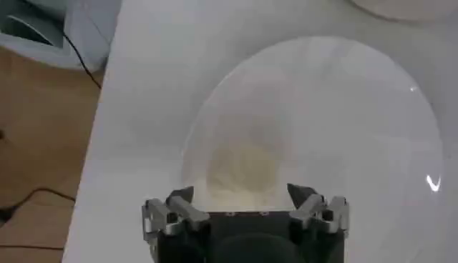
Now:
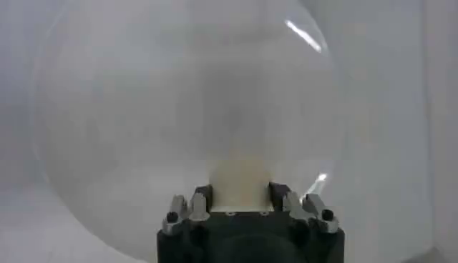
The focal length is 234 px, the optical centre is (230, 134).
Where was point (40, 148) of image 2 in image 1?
[183, 161]
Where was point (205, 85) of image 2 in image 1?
[321, 153]
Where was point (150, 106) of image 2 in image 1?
[272, 154]
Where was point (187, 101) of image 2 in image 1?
[302, 161]
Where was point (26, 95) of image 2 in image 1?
[185, 112]
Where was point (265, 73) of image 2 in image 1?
[374, 161]
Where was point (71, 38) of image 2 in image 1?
[241, 84]
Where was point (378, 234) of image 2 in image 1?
out of view
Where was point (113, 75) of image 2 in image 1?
[255, 120]
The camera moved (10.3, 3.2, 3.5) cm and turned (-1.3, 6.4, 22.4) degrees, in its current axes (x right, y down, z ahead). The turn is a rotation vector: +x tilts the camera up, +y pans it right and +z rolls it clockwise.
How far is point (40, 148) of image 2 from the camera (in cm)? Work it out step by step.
Match in image 1: (183, 161)
Lens distortion: small
Corrected for the turn = (183, 161) rotated by (1.3, -6.4, -22.4) degrees = (169, 178)
Shift in x = 169 - 40 = 129 px
Pixels from centre = 169 - 230 = -61 px
Depth = (focal length × move right - pixels from centre × move ahead) / shift = (234 × 10.3 - (-61) × 3.5) / 129 = (2410.2 - (-213.5)) / 129 = 2623.7 / 129 = 20.3 cm
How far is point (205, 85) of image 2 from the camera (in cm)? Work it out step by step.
Match in image 1: (321, 153)
Lens distortion: small
Corrected for the turn = (321, 153) rotated by (1.3, -6.4, -22.4) degrees = (292, 117)
Shift in x = 292 - 205 = 87 px
Pixels from centre = 292 - 230 = 62 px
Depth = (focal length × move right - pixels from centre × move ahead) / shift = (234 × 10.3 - 62 × 3.5) / 87 = (2410.2 - 217) / 87 = 2193.2 / 87 = 25.2 cm
